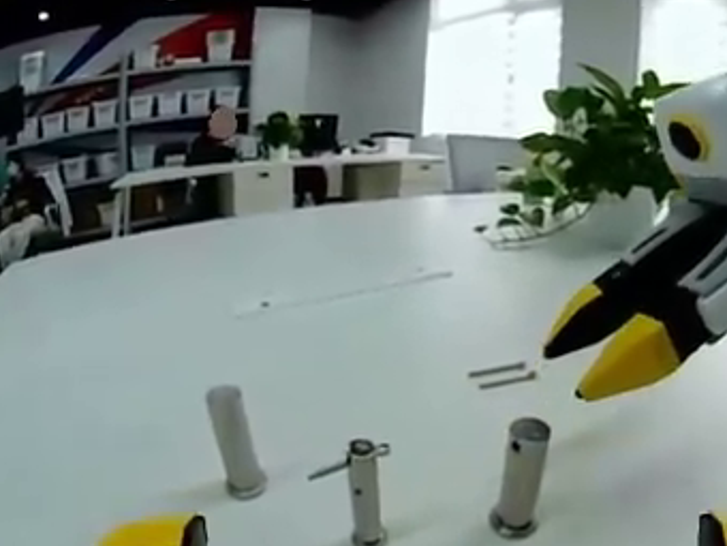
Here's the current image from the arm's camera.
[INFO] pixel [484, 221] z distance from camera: 97.4 cm.
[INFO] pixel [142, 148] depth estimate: 470.6 cm.
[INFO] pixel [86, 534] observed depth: 19.4 cm.
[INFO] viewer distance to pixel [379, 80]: 541.0 cm.
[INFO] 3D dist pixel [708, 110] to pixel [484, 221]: 82.7 cm.
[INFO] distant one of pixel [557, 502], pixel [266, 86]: Pixel [266, 86].
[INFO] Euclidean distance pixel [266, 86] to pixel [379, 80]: 141.8 cm.
